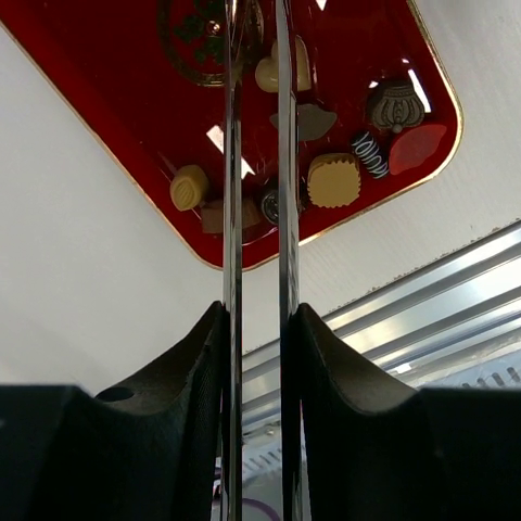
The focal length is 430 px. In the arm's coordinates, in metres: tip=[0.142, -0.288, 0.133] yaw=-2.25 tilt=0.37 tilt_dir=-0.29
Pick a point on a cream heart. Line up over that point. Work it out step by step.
Cream heart: pixel (267, 67)
Spot straight below the gripper: (291, 190)
Error right in the image ≈ -0.013 m
Error up in the image ≈ 0.068 m
Image right, in the arm's axes = (cos(yaw), sin(yaw)) = (cos(-2.25), sin(-2.25)) = (-0.628, -0.778)
Image up, in the arm's axes = (-sin(yaw), cos(yaw)) = (0.778, -0.628)
Move = error right × image right + error up × image up = -0.013 × (-0.628, -0.778) + 0.068 × (0.778, -0.628) = (0.061, -0.033) m
New position = tip + move = (0.142, -0.288) + (0.061, -0.033) = (0.203, -0.321) m
Length of the move = √(0.061² + (-0.033)²) = 0.069 m
Lined up before moving (within 0.02 m)? 0.069 ≥ 0.02, so no
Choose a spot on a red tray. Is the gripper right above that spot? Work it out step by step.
Red tray: pixel (118, 59)
Spot straight below the gripper: (291, 190)
Error right in the image ≈ -0.095 m
Error up in the image ≈ 0.070 m
Image right, in the arm's axes = (cos(yaw), sin(yaw)) = (cos(-2.25), sin(-2.25)) = (-0.628, -0.778)
Image up, in the arm's axes = (-sin(yaw), cos(yaw)) = (0.778, -0.628)
Move = error right × image right + error up × image up = -0.095 × (-0.628, -0.778) + 0.070 × (0.778, -0.628) = (0.114, 0.030) m
New position = tip + move = (0.142, -0.288) + (0.114, 0.030) = (0.256, -0.258) m
Length of the move = √(0.114² + 0.030²) = 0.118 m
Lined up (within 0.02 m)? 0.118 ≥ 0.02, so no
